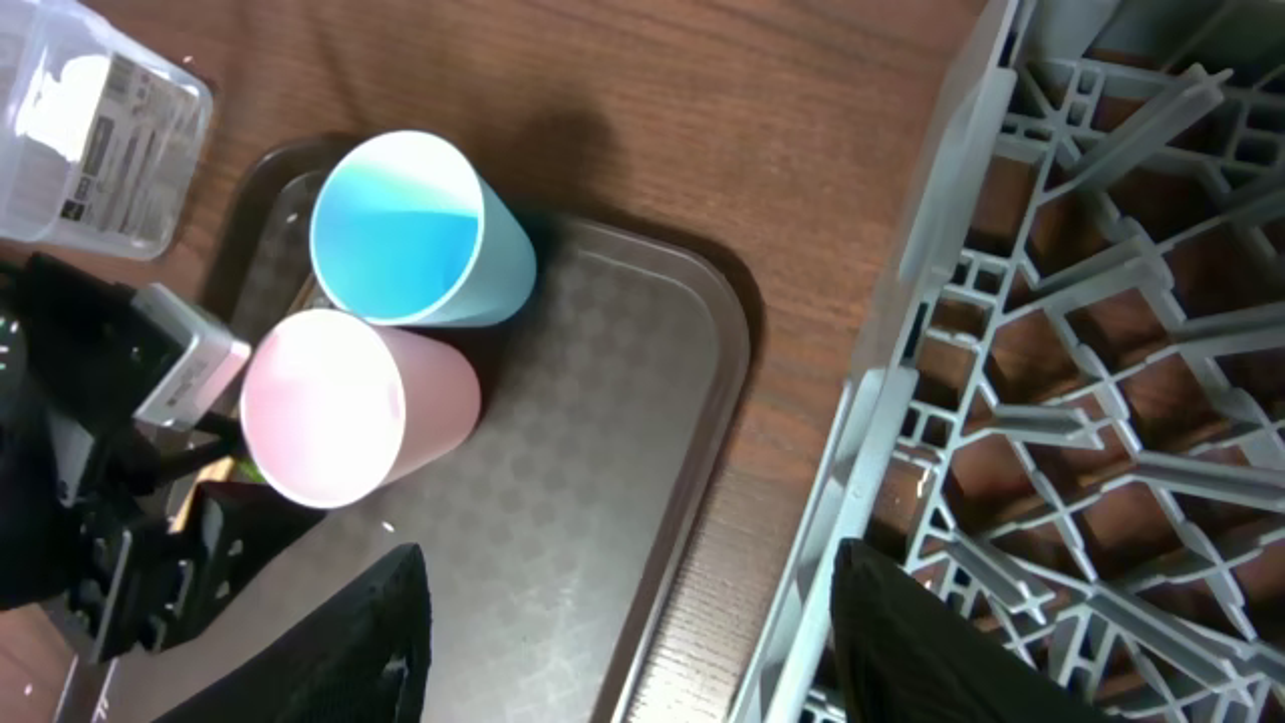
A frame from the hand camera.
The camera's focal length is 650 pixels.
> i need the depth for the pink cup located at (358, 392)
The camera is separated from the pink cup located at (358, 392) by 26.5 cm.
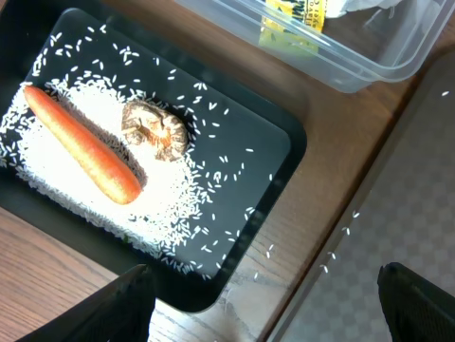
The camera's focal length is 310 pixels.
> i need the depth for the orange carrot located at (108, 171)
The camera is separated from the orange carrot located at (108, 171) by 26.1 cm.
